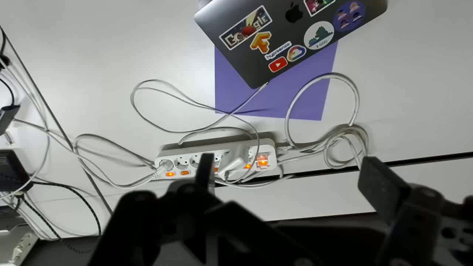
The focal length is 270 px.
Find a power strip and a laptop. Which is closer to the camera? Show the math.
Power strip: pixel (184, 157), depth ≈ 69.2 cm
Laptop: pixel (268, 33), depth ≈ 51.5 cm
Comparison: 51.5 < 69.2
Answer: laptop
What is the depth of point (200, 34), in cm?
57.8
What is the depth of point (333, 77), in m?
0.591
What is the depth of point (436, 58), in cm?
56.1
